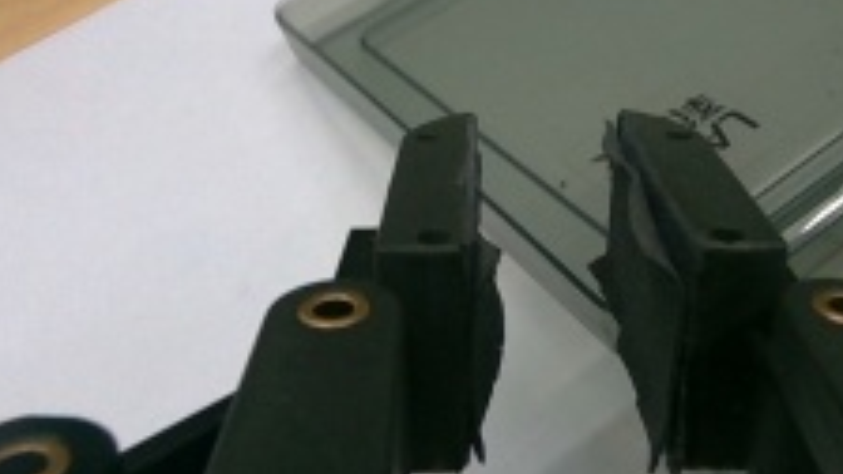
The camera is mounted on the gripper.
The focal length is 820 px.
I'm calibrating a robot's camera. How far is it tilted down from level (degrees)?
49°.
